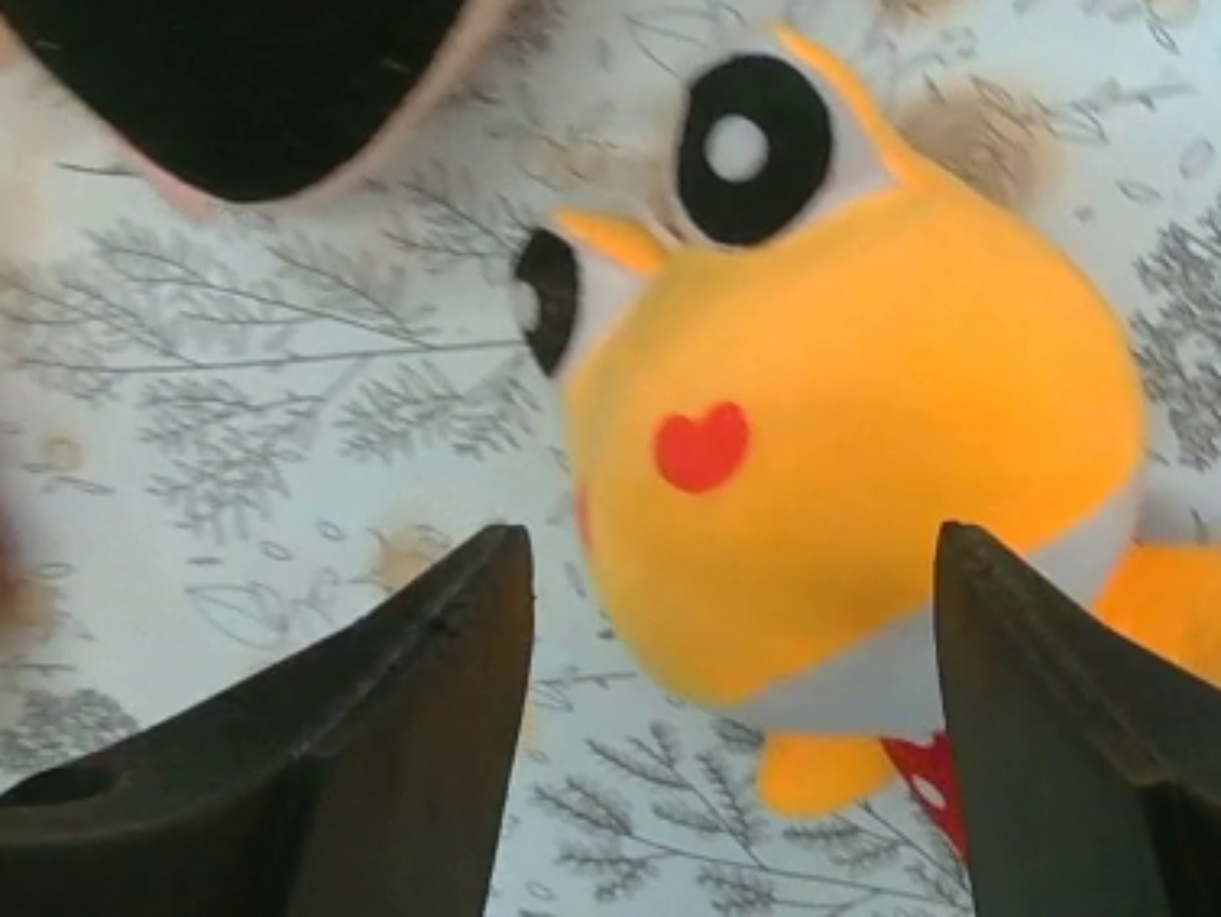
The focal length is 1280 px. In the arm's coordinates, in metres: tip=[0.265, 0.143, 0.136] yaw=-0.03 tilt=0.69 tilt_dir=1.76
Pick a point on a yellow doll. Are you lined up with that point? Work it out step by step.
Yellow doll: pixel (853, 361)
Where the gripper would land if it went straight down: (777, 478)
Gap right in the picture ≈ 0.010 m
Gap up in the picture ≈ 0.017 m
Picture right, in the arm's axes = (cos(yaw), sin(yaw)) = (cos(-0.03), sin(-0.03)) = (1.000, -0.030)
Picture up, in the arm's axes = (-sin(yaw), cos(yaw)) = (0.030, 1.000)
Move = gap right × picture right + gap up × picture up = 0.010 × (1.000, -0.030) + 0.017 × (0.030, 1.000) = (0.011, 0.017) m
Goal = tip + move = (0.265, 0.143) + (0.011, 0.017) = (0.276, 0.160) m
Distance to move = √(0.011² + 0.017²) = 0.02025 m
Lined up (within 0.02 m)? 0.02025 ≥ 0.02, so no
